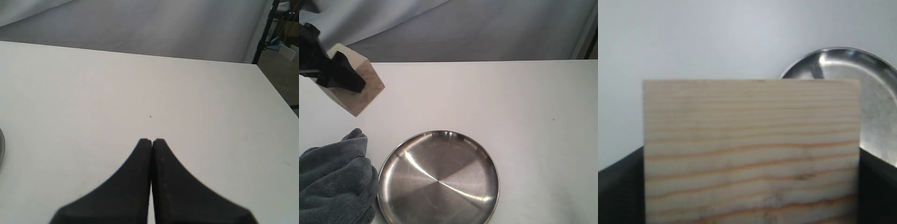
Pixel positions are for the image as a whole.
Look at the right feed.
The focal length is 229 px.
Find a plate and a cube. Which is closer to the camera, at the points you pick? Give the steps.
Plate: pixel (873, 98), depth ≈ 38.7 cm
Cube: pixel (752, 149), depth ≈ 7.9 cm
Depths: 7.9 < 38.7
Closer: cube
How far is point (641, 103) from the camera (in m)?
0.344
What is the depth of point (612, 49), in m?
0.356
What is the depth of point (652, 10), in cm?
37.8
